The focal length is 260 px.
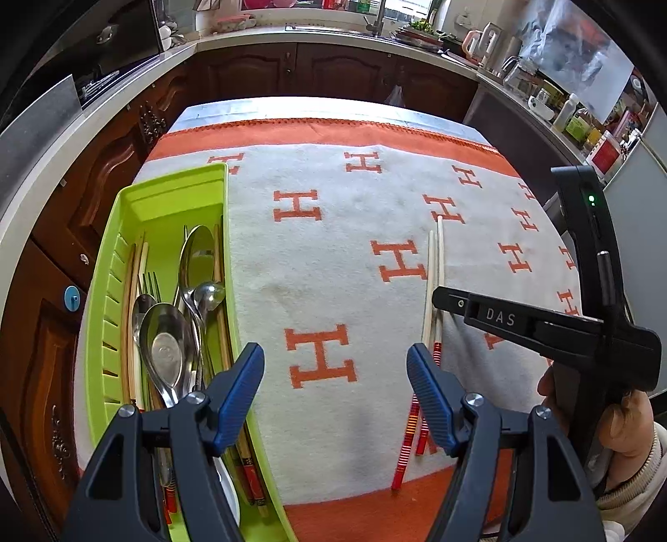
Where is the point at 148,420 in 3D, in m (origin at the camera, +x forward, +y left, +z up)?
(0.062, 0.064, -0.048)

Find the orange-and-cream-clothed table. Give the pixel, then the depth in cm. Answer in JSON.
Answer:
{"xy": [342, 175], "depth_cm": 28.0}

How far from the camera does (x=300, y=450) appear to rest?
144 millimetres

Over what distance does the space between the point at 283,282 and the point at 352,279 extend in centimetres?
5.7

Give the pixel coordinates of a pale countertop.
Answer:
(333,35)

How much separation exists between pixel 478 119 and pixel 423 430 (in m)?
1.13

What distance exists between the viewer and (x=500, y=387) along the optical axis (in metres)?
0.18

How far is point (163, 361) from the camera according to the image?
14.2 cm

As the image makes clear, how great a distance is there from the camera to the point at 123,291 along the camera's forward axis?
0.551 feet

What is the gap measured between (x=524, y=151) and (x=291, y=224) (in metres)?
0.87

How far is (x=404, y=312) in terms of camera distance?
205mm

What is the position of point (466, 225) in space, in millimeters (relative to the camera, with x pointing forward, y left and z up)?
(273, -162, 69)

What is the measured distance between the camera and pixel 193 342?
15.6cm

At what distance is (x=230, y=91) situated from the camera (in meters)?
0.68

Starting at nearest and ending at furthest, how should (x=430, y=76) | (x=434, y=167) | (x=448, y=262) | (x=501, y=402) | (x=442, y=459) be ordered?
(x=442, y=459)
(x=501, y=402)
(x=448, y=262)
(x=434, y=167)
(x=430, y=76)

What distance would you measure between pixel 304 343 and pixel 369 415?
71 millimetres

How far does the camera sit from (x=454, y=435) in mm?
63

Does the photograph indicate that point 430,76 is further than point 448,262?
Yes

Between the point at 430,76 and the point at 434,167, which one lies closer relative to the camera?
the point at 434,167
